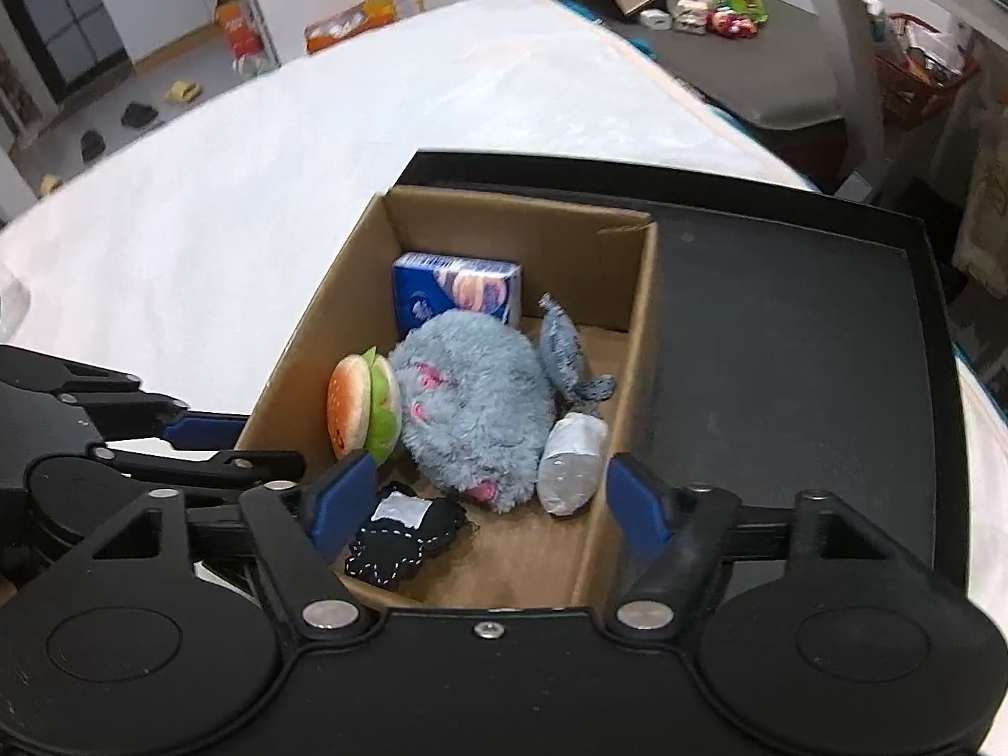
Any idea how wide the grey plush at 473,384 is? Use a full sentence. The true width of the grey plush at 473,384 is 2.9 inches.
